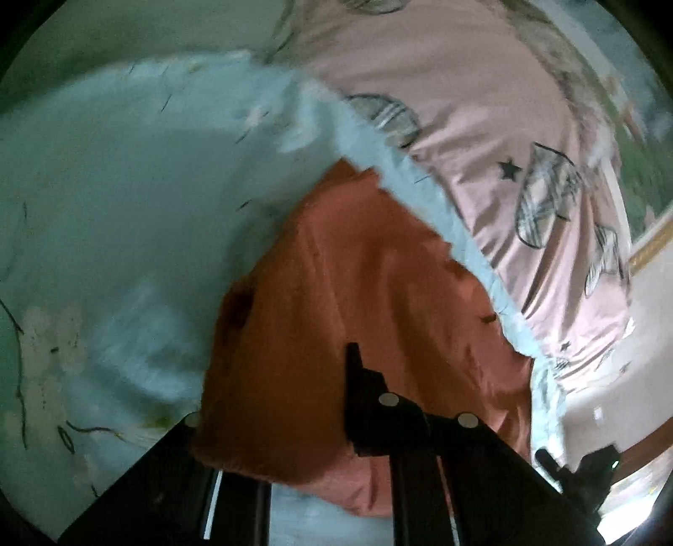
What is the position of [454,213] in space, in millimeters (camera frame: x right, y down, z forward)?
(216, -122, 411)

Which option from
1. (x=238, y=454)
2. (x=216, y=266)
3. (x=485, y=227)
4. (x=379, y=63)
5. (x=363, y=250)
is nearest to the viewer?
(x=238, y=454)

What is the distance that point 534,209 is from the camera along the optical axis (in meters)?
0.361

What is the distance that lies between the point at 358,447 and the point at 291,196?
18.2 centimetres

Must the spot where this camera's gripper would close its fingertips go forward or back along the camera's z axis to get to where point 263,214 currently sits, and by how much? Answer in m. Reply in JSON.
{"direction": "forward", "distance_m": 0.044}

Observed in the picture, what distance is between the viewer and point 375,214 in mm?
247

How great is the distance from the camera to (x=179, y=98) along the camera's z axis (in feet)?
0.554

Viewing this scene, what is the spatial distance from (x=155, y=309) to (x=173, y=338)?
17 mm

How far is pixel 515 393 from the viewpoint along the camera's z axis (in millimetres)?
307

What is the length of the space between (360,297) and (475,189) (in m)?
0.356

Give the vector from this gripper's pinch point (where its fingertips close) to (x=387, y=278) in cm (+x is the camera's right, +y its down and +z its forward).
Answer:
(4.8, -3.9, 8.9)

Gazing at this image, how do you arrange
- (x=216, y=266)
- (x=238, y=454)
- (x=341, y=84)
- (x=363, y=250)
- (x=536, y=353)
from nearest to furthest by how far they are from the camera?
(x=238, y=454) < (x=216, y=266) < (x=363, y=250) < (x=341, y=84) < (x=536, y=353)

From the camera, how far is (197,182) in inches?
5.93

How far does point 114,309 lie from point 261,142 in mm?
187

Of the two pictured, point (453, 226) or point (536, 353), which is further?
point (536, 353)

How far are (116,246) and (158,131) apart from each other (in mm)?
110

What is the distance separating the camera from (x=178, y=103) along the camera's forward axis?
165 mm

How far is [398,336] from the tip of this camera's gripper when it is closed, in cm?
9.4

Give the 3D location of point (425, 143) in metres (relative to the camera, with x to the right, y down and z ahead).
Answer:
(0.160, -0.240, 0.379)

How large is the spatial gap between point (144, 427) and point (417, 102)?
0.494 meters

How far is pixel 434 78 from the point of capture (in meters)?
0.296

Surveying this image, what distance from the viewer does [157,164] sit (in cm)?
13.4

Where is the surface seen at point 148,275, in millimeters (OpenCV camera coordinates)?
(-92, -4, 107)

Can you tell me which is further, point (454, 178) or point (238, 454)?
point (454, 178)

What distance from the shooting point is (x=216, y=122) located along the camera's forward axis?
7.28 inches

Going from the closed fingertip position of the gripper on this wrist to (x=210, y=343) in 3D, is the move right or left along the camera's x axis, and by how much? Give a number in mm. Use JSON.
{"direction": "left", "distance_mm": 60}
